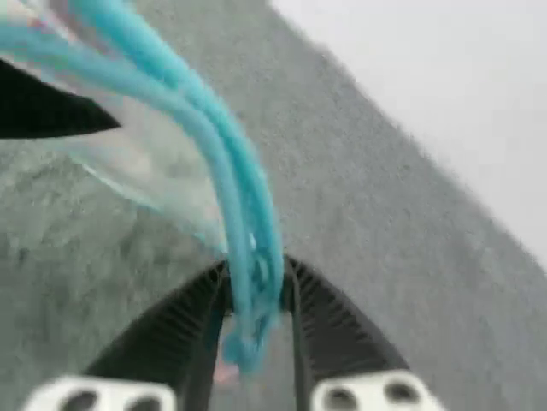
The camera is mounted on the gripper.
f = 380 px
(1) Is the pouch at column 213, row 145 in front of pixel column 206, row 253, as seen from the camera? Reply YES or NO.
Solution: YES
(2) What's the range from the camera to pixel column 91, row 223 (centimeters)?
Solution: 28.3
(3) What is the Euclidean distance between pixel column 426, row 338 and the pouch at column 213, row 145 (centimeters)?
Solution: 35.2
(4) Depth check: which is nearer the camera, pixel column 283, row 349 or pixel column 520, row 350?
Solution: pixel column 283, row 349
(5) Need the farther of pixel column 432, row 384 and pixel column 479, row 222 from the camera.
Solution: pixel column 479, row 222
